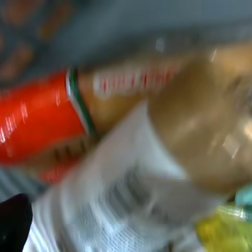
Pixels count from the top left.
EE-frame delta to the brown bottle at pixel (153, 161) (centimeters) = 0.3 right, then 2.6 up, then 0.5 back
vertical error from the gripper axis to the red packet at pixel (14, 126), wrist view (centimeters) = 2.3 up
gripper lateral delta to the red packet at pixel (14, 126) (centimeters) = 6.5 left
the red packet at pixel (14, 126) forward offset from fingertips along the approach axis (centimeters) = 3.0
